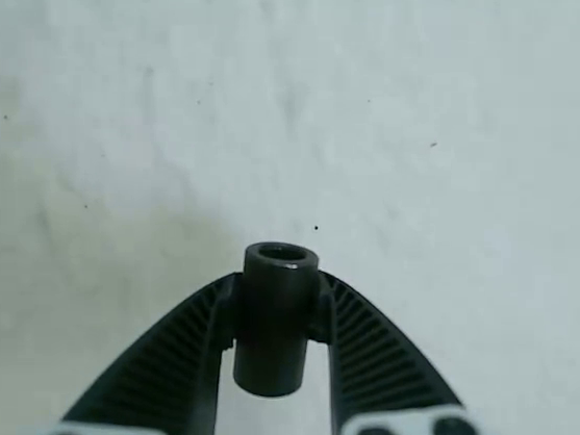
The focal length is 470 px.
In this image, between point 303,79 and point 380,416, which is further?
point 303,79

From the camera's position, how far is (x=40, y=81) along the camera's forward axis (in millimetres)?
158

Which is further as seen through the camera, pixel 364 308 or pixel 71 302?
pixel 71 302

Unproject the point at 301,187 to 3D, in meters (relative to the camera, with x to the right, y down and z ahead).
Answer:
(0.004, -0.010, 0.163)

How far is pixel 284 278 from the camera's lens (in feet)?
0.376

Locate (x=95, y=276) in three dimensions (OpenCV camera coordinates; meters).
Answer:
(-0.066, 0.020, 0.159)

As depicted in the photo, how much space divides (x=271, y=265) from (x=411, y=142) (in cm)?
8.0

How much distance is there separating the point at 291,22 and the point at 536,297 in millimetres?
131

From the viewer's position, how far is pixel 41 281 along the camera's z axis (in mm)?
158

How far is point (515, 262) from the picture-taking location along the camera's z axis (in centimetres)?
16.9

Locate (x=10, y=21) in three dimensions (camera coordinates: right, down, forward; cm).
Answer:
(-9.3, -6.5, 15.8)

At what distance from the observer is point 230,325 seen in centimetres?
11.8

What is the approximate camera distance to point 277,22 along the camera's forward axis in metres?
0.163

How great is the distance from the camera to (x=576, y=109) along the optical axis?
17.1 cm

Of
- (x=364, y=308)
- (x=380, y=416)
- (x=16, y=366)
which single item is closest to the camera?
(x=380, y=416)

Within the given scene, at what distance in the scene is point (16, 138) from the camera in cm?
15.8

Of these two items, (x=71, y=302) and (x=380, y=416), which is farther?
(x=71, y=302)

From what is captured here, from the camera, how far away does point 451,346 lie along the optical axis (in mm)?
167

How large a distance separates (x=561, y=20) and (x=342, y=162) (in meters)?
0.096

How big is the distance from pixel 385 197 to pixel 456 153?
30mm

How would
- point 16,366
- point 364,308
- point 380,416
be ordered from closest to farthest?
point 380,416
point 364,308
point 16,366

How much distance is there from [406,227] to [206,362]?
94 millimetres
